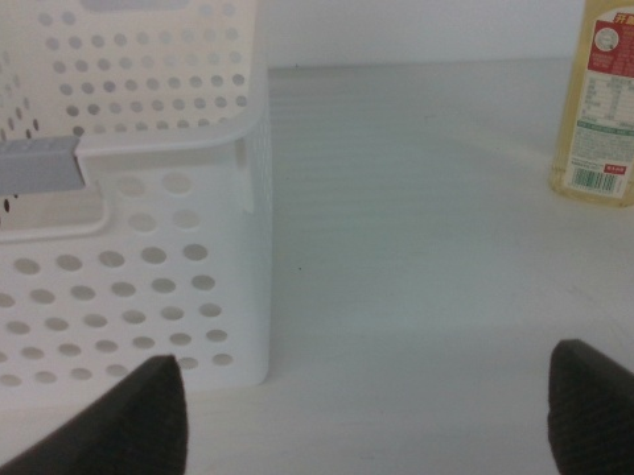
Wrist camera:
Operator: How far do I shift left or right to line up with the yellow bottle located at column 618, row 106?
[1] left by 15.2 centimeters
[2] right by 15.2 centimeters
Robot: [2]
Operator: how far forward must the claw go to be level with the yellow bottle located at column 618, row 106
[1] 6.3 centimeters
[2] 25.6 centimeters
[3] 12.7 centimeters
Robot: [2]
